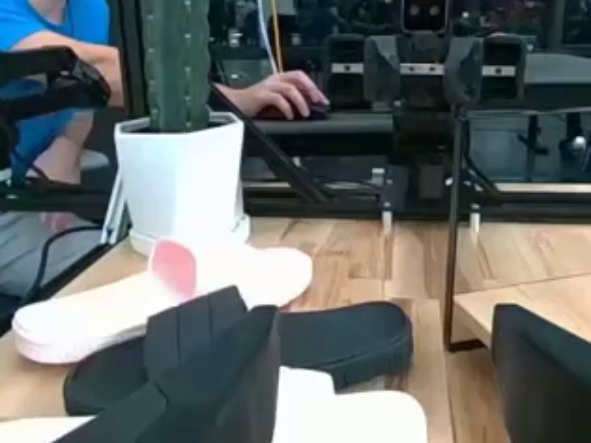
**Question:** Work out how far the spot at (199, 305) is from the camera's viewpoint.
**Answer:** About 448 mm.

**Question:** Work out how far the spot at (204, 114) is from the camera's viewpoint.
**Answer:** About 657 mm.

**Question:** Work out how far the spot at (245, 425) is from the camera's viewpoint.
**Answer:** About 81 mm.

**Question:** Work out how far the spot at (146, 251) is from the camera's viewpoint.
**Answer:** About 674 mm.

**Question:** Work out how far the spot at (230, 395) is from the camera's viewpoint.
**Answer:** About 73 mm.

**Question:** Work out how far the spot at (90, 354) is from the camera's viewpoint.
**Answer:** About 439 mm.

